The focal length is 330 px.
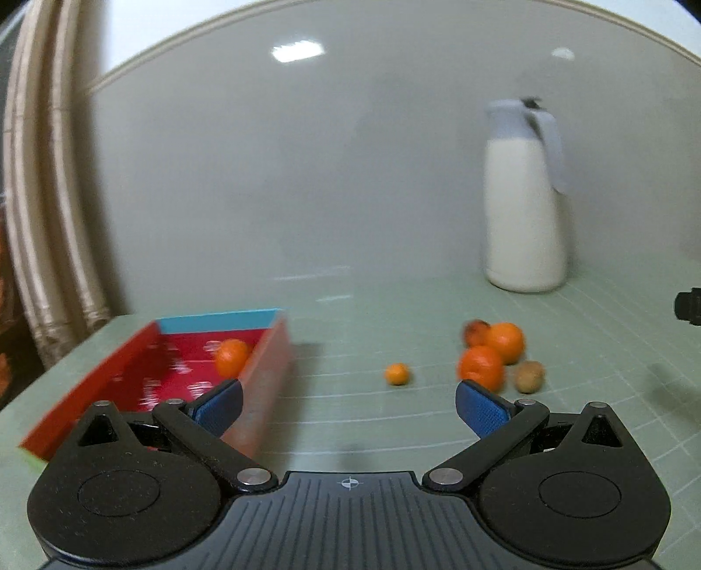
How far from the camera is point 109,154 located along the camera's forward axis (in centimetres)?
50.9

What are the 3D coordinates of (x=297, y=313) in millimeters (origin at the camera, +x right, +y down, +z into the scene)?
(-72, 16, 458)

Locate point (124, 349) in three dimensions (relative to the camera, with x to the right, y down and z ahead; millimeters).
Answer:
(-234, 50, 281)

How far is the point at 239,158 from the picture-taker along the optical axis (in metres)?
0.503

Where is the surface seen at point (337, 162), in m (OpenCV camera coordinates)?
(-0.019, -0.225, 0.495)

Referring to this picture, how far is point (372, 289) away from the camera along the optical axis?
511 millimetres

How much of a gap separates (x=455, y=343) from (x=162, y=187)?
576mm

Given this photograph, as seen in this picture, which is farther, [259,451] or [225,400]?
[259,451]

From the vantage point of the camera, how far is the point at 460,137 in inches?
18.06

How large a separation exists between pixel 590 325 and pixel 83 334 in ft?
2.966

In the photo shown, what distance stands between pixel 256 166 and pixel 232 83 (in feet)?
0.550

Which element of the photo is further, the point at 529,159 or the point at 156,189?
the point at 156,189

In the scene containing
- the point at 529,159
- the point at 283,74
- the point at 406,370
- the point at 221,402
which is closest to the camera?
the point at 221,402

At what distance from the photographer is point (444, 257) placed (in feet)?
1.741

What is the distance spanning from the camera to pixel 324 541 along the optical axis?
0.043 meters

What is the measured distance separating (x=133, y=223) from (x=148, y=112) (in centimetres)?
23.3

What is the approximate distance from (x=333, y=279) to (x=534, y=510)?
52.7 cm

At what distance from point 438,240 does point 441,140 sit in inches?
6.51

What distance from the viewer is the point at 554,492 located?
0.157 feet

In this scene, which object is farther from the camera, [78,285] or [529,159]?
[78,285]

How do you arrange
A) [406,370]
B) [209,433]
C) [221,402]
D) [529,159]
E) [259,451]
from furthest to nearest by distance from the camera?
[529,159] > [406,370] > [259,451] > [221,402] > [209,433]

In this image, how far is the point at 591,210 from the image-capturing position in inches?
18.37

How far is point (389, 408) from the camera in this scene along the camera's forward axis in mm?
252
